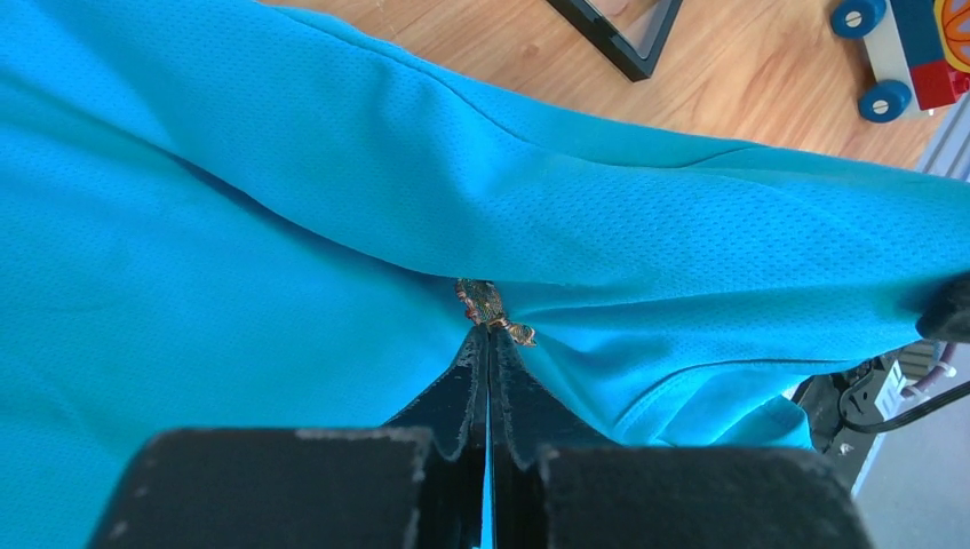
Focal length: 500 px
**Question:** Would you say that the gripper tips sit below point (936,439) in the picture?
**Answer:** Nope.

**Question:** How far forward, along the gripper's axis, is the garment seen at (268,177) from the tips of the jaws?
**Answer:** That'd be 31 millimeters.

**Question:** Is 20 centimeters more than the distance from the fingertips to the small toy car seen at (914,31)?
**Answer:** nope

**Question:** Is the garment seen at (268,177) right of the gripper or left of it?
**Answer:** left

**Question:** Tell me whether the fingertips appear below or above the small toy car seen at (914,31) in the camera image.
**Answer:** In the camera image, the fingertips are below the small toy car seen at (914,31).

